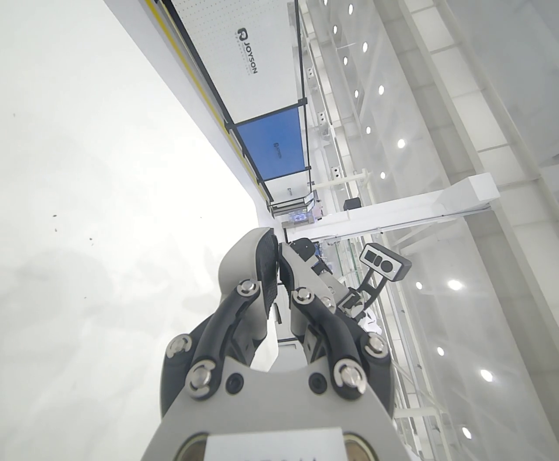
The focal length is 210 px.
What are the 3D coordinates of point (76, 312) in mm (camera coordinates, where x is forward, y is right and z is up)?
(152, -158, -53)

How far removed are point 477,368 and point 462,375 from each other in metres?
0.42

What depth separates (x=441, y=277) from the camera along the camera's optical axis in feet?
12.92

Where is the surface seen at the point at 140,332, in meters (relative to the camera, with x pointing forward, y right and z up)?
(0.202, -0.142, -0.092)

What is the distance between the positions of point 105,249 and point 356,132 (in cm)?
653.8

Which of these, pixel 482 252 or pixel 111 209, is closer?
pixel 111 209

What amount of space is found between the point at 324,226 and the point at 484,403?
4.16 m

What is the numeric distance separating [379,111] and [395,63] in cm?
90.1

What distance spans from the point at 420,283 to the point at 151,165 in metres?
5.48

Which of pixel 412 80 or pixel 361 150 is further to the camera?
pixel 361 150

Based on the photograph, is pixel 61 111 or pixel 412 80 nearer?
pixel 61 111

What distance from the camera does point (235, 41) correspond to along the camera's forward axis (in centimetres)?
176.3

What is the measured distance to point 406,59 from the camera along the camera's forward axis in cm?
392.1

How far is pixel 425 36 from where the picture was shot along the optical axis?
132.64 inches

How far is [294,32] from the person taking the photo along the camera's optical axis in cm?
175.1

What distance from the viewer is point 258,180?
3.42 metres

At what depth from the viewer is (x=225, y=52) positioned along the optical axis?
6.019 ft

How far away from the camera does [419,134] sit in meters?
3.92

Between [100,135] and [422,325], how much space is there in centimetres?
583.4

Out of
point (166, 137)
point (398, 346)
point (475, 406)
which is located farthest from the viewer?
point (398, 346)

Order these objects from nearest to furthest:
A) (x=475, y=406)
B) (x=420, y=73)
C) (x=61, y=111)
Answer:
1. (x=61, y=111)
2. (x=475, y=406)
3. (x=420, y=73)

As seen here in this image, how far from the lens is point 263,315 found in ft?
0.32

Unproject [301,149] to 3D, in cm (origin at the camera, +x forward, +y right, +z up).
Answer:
(289.1, 36.0, 140.8)
